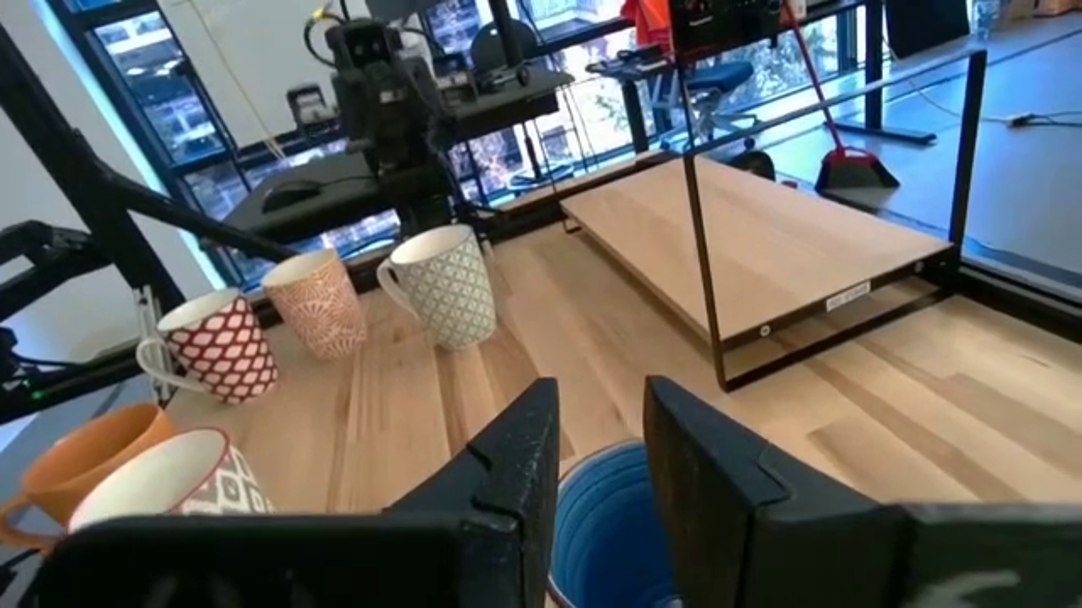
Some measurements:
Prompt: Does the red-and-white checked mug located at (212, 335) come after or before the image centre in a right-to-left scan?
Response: after

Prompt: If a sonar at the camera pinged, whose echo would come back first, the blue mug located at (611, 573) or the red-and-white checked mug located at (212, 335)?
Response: the blue mug

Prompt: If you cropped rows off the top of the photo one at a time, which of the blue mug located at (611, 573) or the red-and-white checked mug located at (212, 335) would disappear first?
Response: the red-and-white checked mug

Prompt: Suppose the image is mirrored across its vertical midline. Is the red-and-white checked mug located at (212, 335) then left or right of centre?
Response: right

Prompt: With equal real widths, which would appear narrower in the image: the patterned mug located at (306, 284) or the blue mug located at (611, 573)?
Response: the patterned mug

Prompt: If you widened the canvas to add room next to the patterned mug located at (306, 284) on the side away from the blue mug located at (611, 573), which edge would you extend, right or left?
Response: left

